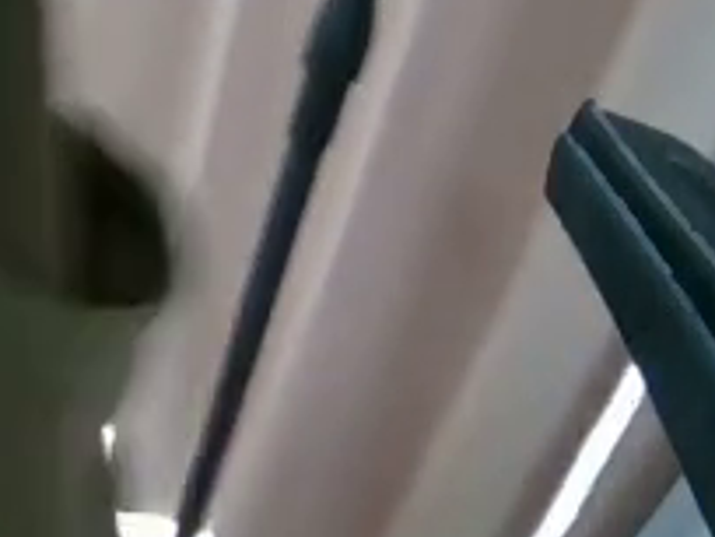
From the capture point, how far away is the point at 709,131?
646 millimetres

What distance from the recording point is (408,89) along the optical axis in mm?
780

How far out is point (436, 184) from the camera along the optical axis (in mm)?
784

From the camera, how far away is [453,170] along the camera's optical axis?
770mm

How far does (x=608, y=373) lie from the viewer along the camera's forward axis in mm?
752

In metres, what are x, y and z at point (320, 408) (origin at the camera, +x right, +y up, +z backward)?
(-0.035, -0.115, -0.970)

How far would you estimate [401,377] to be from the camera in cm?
88.5

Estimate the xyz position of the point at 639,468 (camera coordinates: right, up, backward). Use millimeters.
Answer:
(161, -119, -757)

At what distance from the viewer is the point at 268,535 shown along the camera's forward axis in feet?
3.609

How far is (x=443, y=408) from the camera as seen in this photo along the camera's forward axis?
2.833 feet

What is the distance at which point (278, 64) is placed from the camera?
82.7 centimetres
